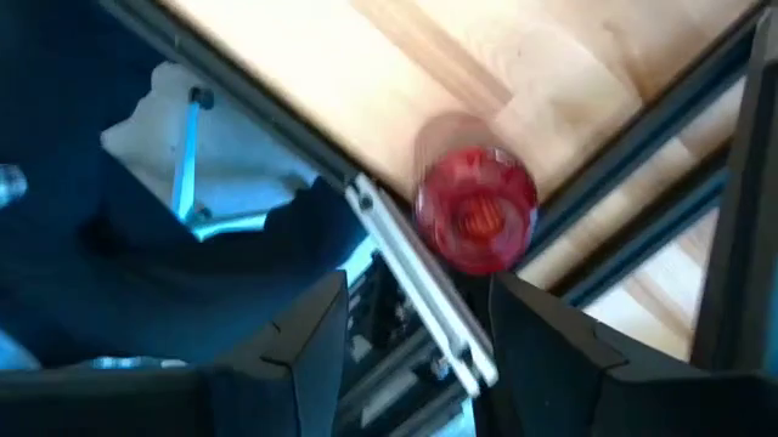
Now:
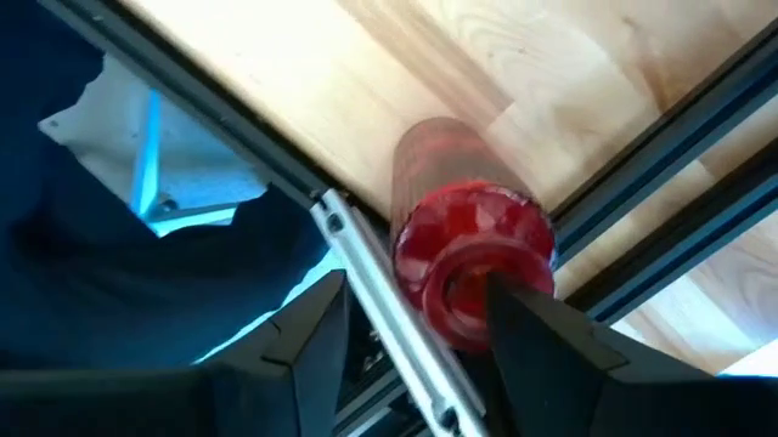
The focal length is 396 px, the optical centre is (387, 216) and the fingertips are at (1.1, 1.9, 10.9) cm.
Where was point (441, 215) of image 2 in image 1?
[449, 168]
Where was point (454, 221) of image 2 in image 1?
[459, 175]
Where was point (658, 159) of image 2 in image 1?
[642, 139]
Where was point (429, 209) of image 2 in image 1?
[441, 164]
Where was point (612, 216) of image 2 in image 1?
[602, 191]
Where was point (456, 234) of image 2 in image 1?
[460, 180]
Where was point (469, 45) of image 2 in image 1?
[477, 52]
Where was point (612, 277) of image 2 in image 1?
[608, 247]
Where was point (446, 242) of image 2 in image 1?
[453, 189]
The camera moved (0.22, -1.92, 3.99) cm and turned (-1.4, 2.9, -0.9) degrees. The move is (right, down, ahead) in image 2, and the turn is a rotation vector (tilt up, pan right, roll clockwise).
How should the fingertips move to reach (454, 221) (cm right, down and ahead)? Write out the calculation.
In image 1: (459, 175)
Lens distortion: small
Without the rotation = (459, 175) rotated by (1.4, -2.9, 0.9) degrees = (439, 167)
Shift in y = 167 - 221 = -54 px
Pixels from centre = 167 - 216 = -49 px
Depth = (focal length * move down - pixels from centre * move ahead) / shift = (396 * (-1.92) - (-49) * 3.99) / (-54) = (-760.32 - (-195.51)) / (-54) = -564.81 / (-54) = 10.5 cm
Right of the camera = (x - centre x) * depth / focal length = (454 - 387) * 10.5 / 396 = 1.8 cm
Down from the camera = (y - centre y) * depth / focal length = (221 - 216) * 10.5 / 396 = 0.1 cm
Offset = (right, down, depth) - fingertips = (1.8, 0.1, 10.5) - (1.1, 1.9, 10.9) = (0.7, -1.8, -0.4) cm
Would closing now pinch that exact spot? maybe
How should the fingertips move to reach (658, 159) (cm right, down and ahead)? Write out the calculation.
In image 1: (642, 139)
Lens distortion: small
Without the rotation = (642, 139) rotated by (1.4, -2.9, 0.9) degrees = (617, 135)
Shift in x = 617 - 658 = -41 px
Pixels from centre = 617 - 387 = 230 px
Depth = (focal length * move right - pixels from centre * move ahead) / shift = (396 * 0.22 - 230 * 3.99) / (-41) = (87.12 - 917.7) / (-41) = -830.58 / (-41) = 20.3 cm
Right of the camera = (x - centre x) * depth / focal length = (658 - 387) * 20.3 / 396 = 13.9 cm
Down from the camera = (y - centre y) * depth / focal length = (159 - 216) * 20.3 / 396 = -2.9 cm
Offset = (right, down, depth) - fingertips = (13.9, -2.9, 20.3) - (1.1, 1.9, 10.9) = (12.8, -4.8, 9.4) cm
Would closing now pinch that exact spot? no
